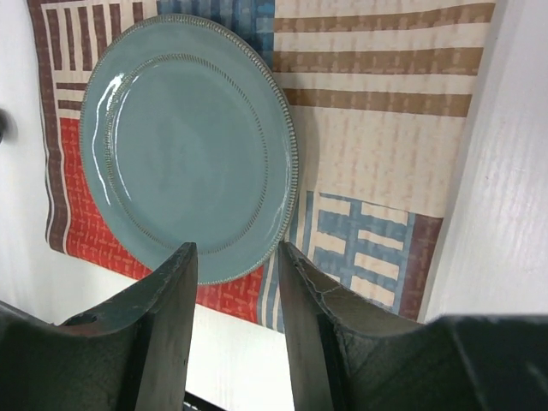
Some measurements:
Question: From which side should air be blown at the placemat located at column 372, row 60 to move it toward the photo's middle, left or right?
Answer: right

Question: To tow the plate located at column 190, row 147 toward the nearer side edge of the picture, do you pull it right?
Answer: no

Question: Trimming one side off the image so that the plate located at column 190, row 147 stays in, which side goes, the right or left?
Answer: right

